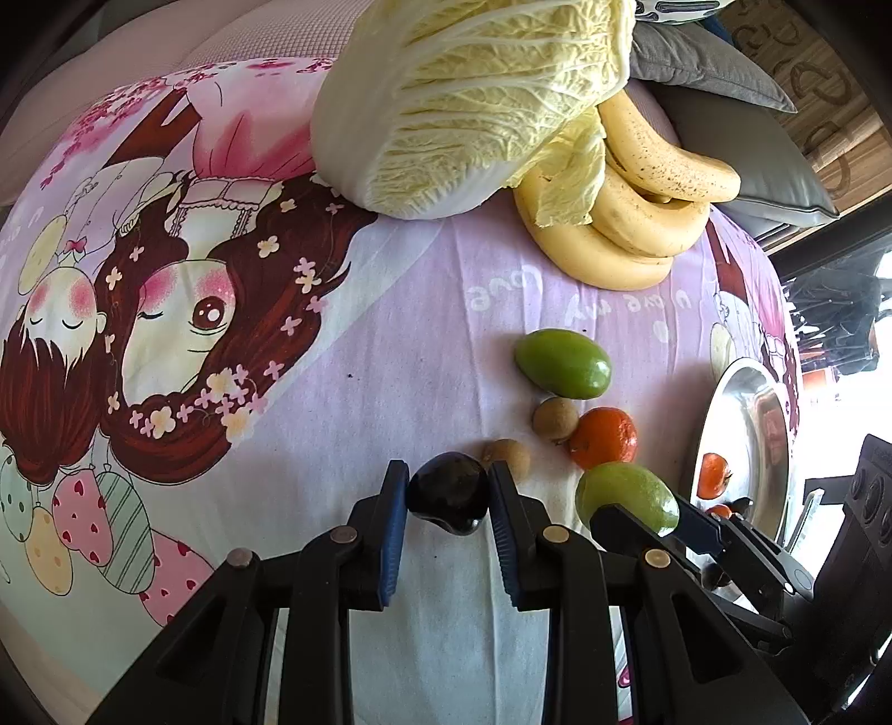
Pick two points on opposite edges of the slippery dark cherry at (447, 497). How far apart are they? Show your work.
Physical span ≈ 2.7 cm
Endpoints: (435, 524), (468, 455)
Span in pixels = √((468 − 435)² + (524 − 455)²) = 76 px
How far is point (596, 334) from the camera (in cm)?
21.1
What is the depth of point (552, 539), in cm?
7.6
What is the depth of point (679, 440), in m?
0.22
